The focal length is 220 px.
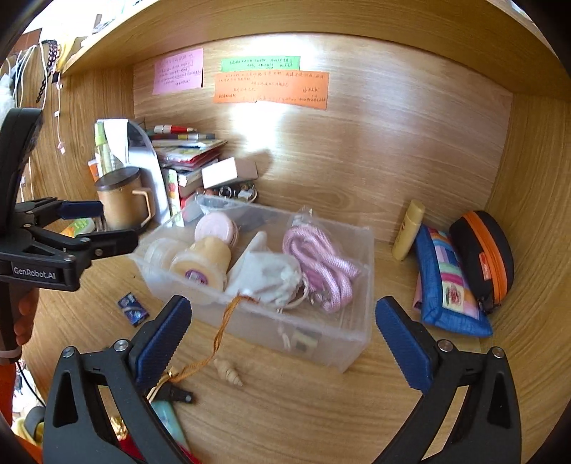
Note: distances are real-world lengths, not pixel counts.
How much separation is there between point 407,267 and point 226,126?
0.410 meters

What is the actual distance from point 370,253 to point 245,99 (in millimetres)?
319

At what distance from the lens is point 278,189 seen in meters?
0.400

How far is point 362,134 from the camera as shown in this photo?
301 mm

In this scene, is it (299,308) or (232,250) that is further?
(232,250)

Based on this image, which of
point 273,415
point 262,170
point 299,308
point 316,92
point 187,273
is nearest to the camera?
point 273,415

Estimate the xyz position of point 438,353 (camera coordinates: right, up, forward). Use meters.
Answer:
(0.057, -0.042, 0.057)

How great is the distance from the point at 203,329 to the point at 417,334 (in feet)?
0.720

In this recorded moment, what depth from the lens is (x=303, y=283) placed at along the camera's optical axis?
25.1 centimetres

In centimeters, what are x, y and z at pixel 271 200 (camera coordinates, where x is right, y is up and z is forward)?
(-2.0, 7.0, 41.6)

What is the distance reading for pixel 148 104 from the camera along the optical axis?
1.242 ft

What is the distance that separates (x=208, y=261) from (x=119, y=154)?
253 mm

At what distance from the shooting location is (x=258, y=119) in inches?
13.47

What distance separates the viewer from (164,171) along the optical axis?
0.328 meters

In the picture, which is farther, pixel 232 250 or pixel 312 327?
pixel 232 250

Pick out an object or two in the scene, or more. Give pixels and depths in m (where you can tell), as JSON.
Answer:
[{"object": "tan roll", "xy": [202, 264], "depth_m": 0.216}, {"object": "pink rope", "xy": [321, 264]}, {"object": "tiny shell", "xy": [228, 371], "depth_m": 0.174}, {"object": "white cloth bag", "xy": [268, 275], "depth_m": 0.223}, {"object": "orange string", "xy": [221, 332]}, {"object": "striped pouch", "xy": [449, 282], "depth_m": 0.210}]

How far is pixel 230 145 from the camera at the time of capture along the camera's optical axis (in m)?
0.386

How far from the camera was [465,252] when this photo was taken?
22.3 cm
